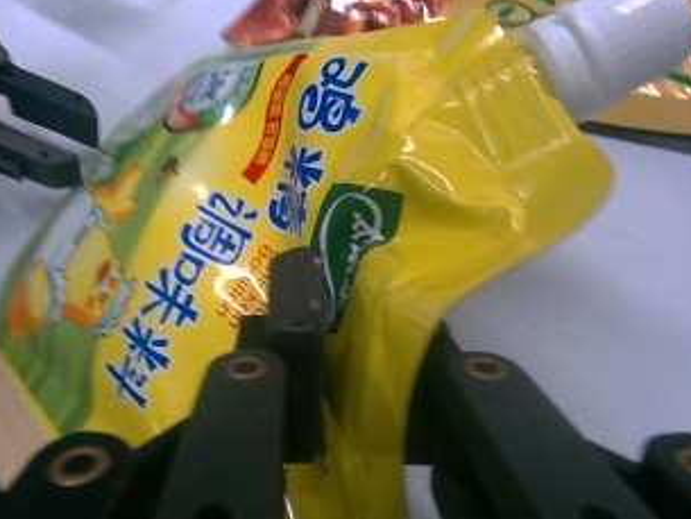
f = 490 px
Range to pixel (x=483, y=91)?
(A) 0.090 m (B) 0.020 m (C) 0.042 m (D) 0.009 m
A

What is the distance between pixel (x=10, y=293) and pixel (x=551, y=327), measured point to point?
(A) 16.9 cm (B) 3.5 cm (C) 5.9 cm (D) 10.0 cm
A

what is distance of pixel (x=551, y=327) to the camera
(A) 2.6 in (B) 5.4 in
B

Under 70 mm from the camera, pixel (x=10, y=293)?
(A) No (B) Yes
A

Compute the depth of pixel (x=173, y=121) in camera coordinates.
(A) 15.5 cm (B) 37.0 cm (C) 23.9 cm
A

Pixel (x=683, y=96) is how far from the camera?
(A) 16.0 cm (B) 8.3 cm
A

